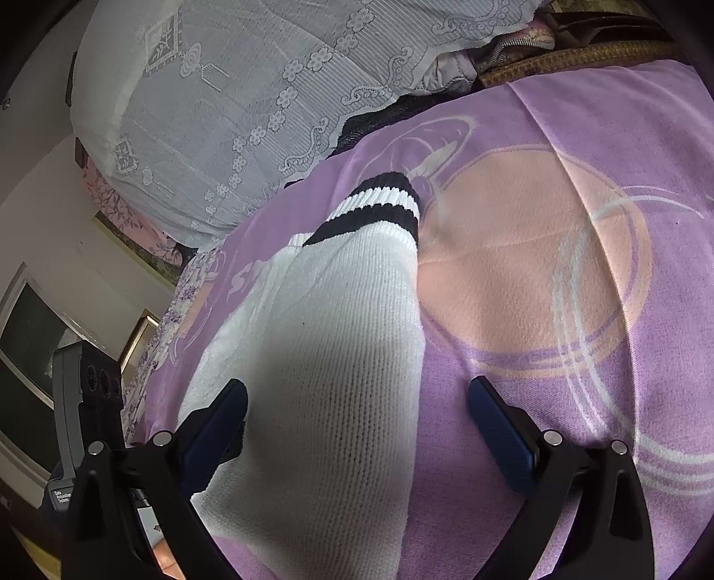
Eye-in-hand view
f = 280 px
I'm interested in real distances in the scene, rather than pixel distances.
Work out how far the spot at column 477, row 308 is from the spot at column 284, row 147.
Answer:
22.4 in.
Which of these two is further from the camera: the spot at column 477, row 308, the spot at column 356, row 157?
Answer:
The spot at column 356, row 157.
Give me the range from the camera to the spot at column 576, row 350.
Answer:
3.1 in.
